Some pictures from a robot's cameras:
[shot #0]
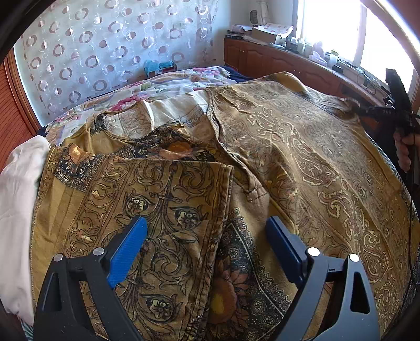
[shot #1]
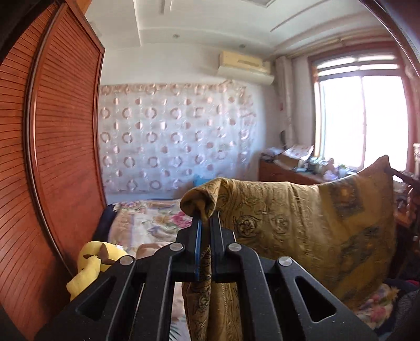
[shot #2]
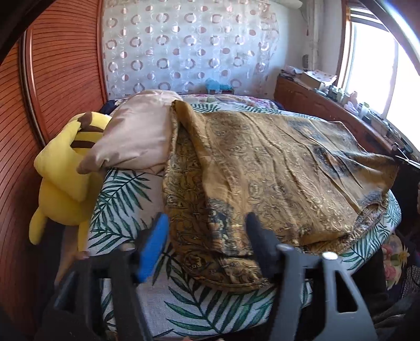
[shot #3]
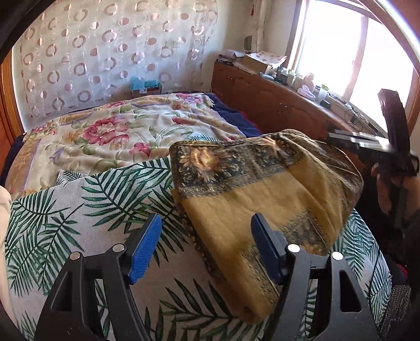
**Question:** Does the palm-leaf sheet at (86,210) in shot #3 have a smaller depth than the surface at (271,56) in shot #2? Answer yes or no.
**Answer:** yes

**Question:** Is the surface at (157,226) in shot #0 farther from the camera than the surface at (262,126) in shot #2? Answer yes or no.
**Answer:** no

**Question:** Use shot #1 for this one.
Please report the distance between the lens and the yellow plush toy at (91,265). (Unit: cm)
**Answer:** 37.1 cm

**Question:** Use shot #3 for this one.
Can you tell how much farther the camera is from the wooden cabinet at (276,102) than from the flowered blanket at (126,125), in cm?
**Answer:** 48.8 cm

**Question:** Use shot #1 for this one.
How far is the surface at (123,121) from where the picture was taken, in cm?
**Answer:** 176.3 cm

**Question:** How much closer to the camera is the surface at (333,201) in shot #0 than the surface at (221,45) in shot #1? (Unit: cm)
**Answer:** 165.8 cm

